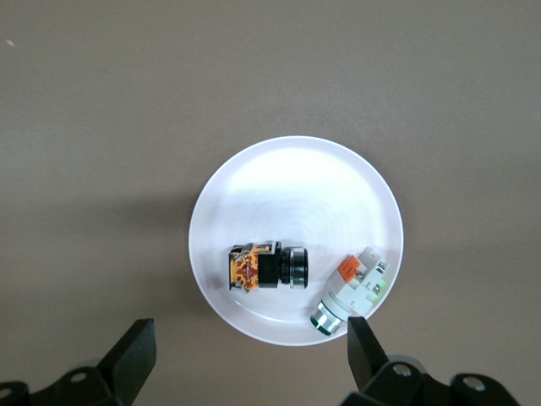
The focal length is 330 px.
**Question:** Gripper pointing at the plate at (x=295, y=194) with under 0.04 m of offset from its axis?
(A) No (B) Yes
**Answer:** A

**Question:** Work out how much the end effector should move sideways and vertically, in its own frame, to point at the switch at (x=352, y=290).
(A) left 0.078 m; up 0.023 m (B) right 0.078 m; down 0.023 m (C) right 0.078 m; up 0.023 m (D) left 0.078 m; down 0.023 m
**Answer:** B

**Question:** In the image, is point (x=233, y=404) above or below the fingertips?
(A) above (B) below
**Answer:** B

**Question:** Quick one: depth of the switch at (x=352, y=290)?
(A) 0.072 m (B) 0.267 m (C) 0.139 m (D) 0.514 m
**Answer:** B

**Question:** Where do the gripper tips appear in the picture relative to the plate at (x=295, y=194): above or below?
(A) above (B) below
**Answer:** B

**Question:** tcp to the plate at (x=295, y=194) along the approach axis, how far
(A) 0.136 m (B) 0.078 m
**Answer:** A

